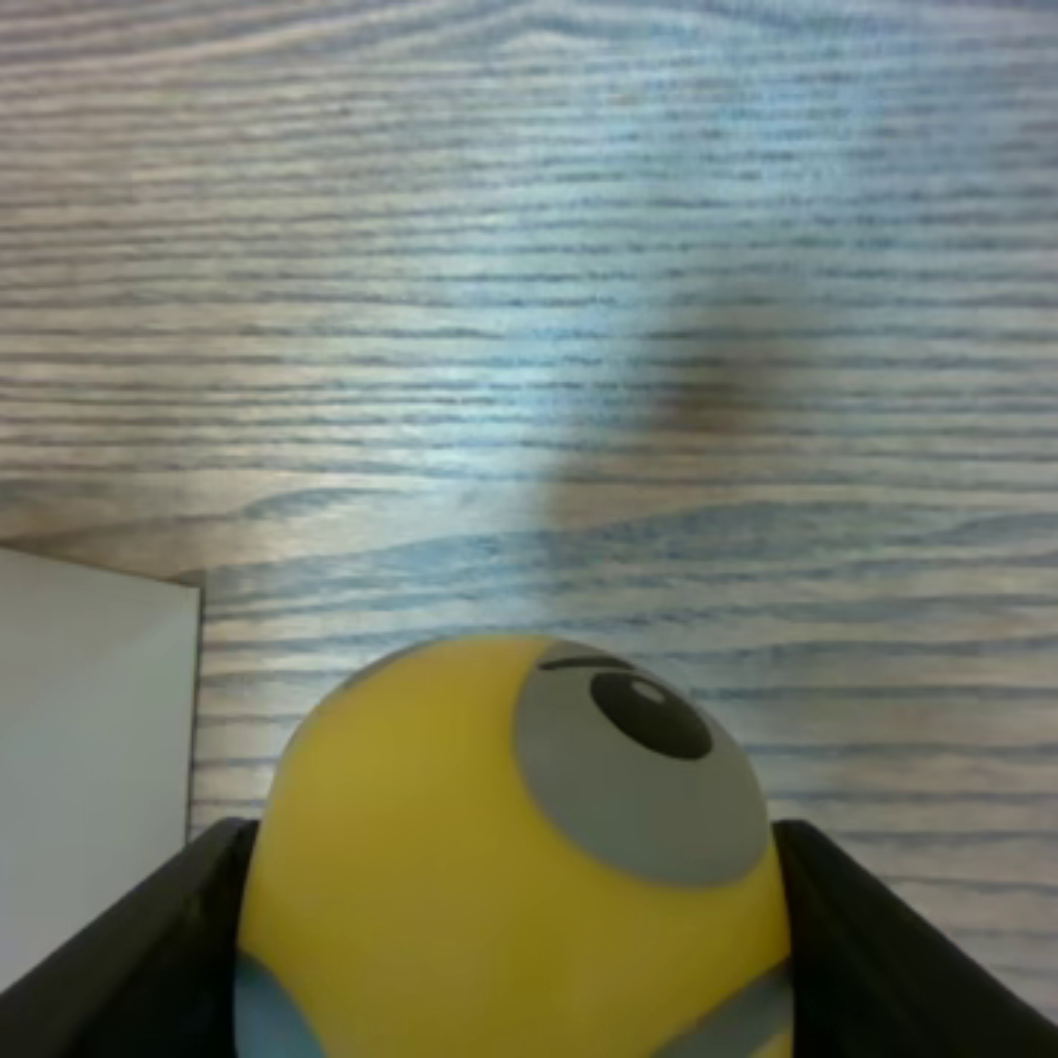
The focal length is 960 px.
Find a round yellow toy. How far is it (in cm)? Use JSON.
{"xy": [512, 900], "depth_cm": 7.2}
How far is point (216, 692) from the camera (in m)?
0.207
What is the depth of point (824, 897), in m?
0.075
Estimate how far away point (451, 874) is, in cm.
7.3
